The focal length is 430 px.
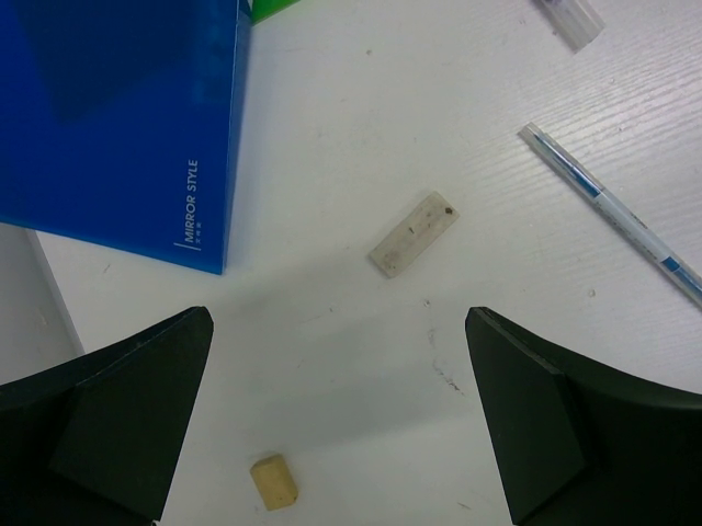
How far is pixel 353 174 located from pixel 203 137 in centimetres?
9.6

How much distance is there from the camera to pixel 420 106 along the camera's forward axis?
0.246 metres

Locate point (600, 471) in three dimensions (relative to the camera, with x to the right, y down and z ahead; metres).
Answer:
(0.041, 0.033, 0.070)

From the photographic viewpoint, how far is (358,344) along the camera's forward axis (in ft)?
0.903

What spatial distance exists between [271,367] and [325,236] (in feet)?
0.323

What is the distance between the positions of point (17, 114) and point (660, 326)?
44.6cm

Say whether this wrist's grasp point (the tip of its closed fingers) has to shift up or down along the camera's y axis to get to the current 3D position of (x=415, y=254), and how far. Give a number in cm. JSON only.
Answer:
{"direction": "up", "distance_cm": 2.5}

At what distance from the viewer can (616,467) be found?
0.215 ft

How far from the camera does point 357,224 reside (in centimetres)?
26.4

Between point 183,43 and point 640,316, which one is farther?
point 183,43

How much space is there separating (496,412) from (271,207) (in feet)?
0.650

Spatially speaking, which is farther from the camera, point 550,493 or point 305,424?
point 305,424

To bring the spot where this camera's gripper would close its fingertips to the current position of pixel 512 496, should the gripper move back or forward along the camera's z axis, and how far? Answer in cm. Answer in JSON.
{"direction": "back", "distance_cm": 4.0}

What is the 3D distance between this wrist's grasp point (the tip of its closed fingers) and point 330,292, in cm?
12.5

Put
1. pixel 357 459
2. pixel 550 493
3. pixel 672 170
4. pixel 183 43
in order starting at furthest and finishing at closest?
pixel 357 459 > pixel 183 43 > pixel 672 170 > pixel 550 493

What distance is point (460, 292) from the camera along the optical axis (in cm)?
25.5

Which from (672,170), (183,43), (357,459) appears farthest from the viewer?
(357,459)

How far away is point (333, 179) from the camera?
26.4 cm

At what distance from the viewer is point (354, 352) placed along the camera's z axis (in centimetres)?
27.7

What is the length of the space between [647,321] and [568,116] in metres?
0.120

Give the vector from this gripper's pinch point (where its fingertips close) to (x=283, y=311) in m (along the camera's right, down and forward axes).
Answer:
(-0.041, 0.012, 0.135)

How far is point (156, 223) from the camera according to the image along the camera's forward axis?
28.4cm

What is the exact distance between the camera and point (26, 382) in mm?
83

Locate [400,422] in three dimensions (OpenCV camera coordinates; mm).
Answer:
(30, 99, 276)

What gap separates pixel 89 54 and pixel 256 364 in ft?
0.781

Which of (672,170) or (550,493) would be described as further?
(672,170)

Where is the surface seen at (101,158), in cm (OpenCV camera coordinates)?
(-17.4, -7.6, 29.3)
